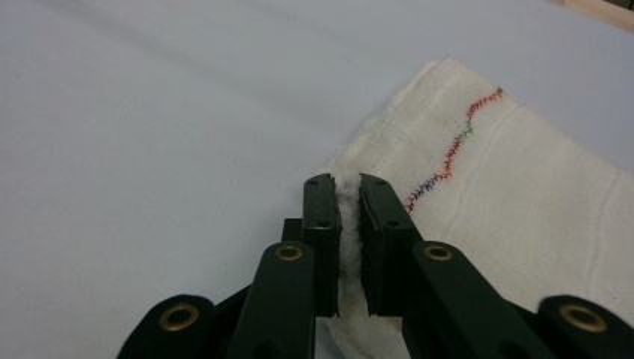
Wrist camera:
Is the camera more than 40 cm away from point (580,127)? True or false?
False
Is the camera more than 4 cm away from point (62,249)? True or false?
True
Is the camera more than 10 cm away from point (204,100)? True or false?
True
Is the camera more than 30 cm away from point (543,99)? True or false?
False
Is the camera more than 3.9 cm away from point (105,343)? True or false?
True
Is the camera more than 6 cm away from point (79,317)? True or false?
True
